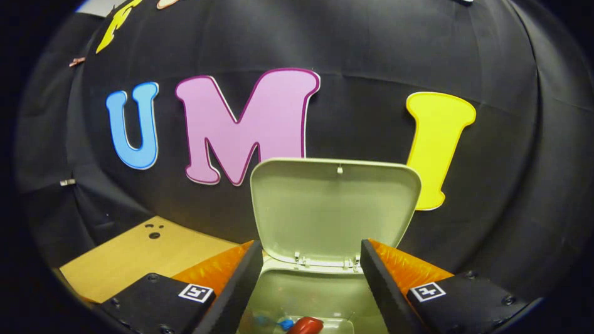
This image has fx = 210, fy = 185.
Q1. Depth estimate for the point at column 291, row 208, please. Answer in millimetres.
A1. I'd say 227 millimetres.

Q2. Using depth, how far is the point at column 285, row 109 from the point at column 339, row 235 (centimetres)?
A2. They're about 28.1 centimetres apart.

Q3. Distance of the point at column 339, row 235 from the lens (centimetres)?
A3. Depth: 23.6 centimetres.

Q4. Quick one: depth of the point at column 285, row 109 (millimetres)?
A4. Approximately 384 millimetres.

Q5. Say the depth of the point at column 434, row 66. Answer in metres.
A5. 0.275 metres, roughly.

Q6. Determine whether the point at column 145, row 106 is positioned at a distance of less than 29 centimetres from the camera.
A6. No

